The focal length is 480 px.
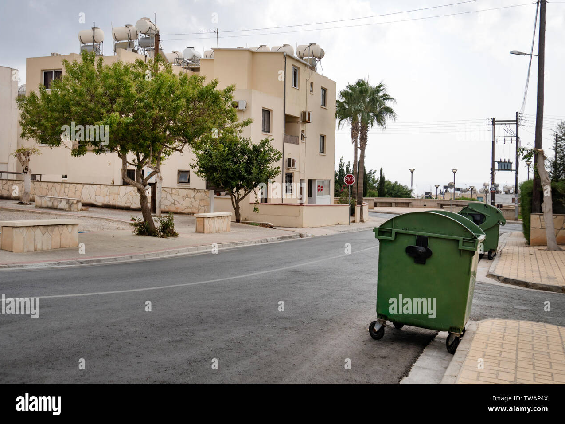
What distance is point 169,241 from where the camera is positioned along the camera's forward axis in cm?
1678

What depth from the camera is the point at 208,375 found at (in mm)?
4573

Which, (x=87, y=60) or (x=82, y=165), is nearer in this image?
(x=87, y=60)

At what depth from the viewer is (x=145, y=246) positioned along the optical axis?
1542 centimetres

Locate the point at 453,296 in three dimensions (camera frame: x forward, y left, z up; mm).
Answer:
(5644, -2003, -986)

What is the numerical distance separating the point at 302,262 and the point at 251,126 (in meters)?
16.6

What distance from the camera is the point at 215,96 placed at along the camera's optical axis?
16.8m

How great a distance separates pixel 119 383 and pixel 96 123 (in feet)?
37.1

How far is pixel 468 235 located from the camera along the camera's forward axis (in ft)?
18.4

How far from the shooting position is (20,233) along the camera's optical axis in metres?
13.0

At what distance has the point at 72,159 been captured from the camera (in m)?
33.7

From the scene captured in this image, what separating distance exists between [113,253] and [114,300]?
632cm

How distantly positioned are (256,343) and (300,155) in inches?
1137

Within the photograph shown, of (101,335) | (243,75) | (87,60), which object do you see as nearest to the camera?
(101,335)

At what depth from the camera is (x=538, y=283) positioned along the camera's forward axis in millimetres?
10180

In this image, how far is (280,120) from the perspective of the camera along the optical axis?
3114 cm

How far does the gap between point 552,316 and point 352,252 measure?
821 cm

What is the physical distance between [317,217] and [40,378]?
2376 cm

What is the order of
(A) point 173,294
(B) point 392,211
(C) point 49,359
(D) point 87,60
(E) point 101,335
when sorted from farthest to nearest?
(B) point 392,211 → (D) point 87,60 → (A) point 173,294 → (E) point 101,335 → (C) point 49,359

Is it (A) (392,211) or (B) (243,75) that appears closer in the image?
(B) (243,75)

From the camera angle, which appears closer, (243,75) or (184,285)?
(184,285)

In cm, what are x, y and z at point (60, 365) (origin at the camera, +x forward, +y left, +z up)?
(469, 216, -149)

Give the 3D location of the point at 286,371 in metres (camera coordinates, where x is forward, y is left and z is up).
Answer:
(4.79, -0.04, -1.58)
